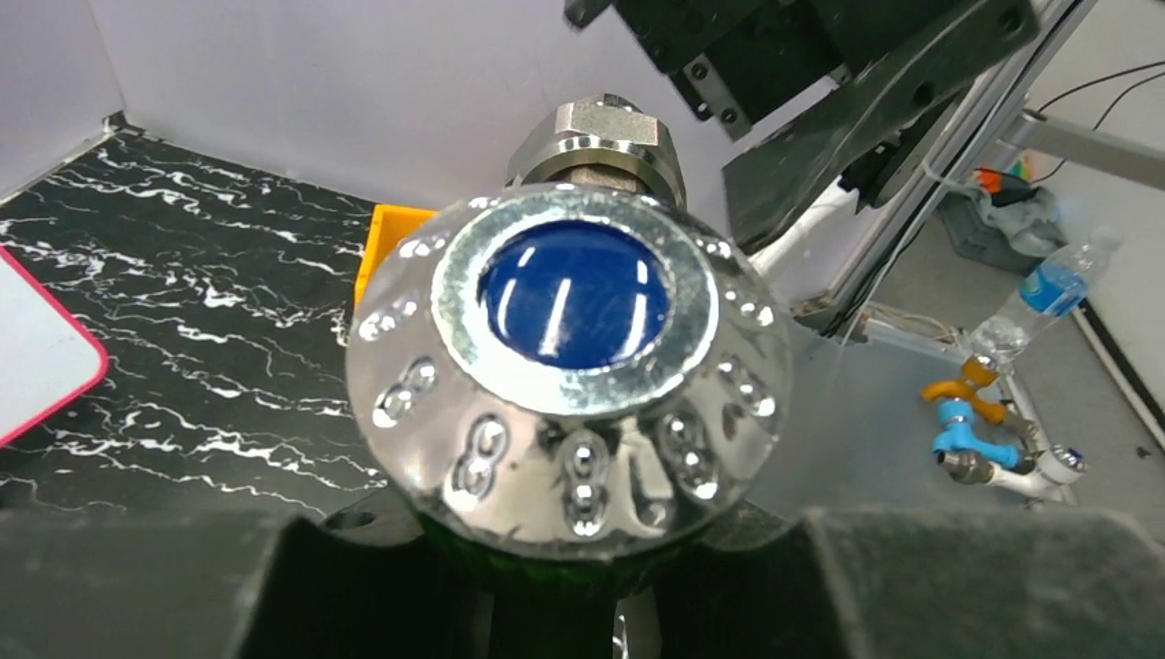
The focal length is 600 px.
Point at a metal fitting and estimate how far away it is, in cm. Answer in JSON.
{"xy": [596, 144], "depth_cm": 12.2}
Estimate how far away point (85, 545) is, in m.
0.03
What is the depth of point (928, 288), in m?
2.34
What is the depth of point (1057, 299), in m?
0.76
